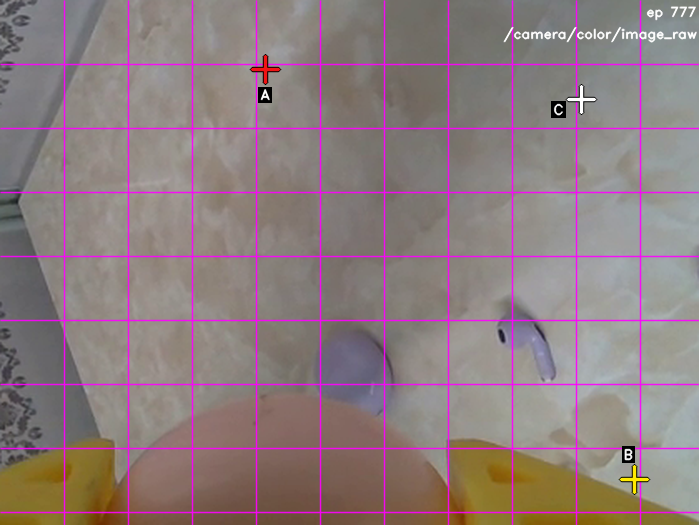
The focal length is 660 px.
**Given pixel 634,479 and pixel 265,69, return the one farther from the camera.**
pixel 265,69

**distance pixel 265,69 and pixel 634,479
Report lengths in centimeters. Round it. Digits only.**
28

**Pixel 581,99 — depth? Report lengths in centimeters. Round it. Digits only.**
27

